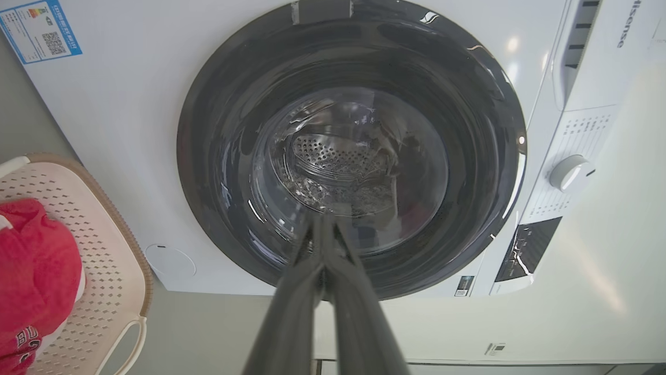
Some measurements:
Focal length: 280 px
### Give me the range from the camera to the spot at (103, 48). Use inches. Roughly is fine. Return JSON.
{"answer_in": 16}

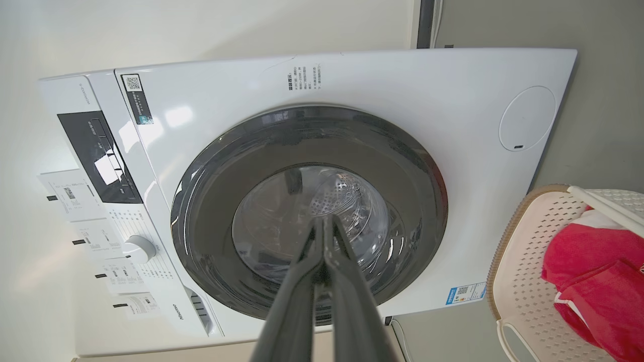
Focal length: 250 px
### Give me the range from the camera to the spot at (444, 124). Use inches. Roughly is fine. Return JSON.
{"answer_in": 18}

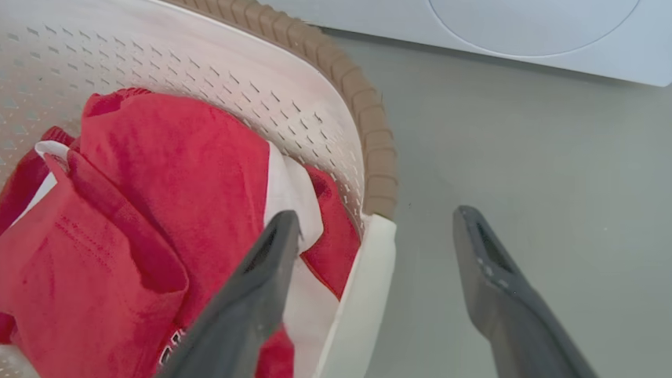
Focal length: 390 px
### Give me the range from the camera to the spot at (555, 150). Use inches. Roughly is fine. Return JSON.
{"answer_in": 8}

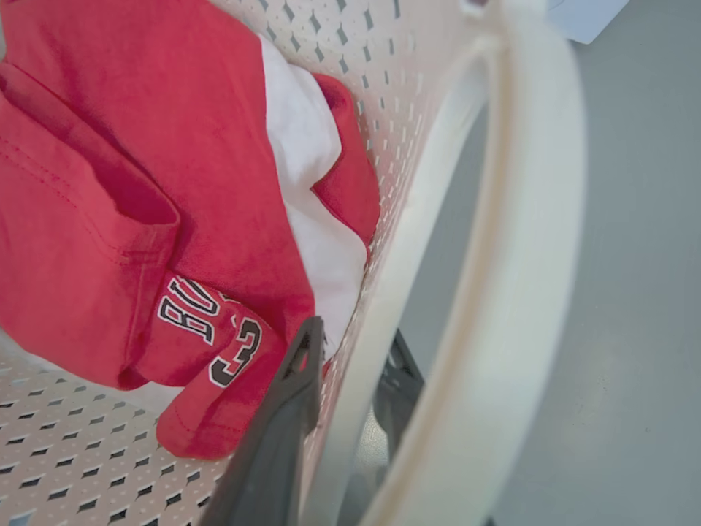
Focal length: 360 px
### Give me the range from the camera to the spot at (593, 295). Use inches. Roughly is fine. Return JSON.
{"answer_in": 16}

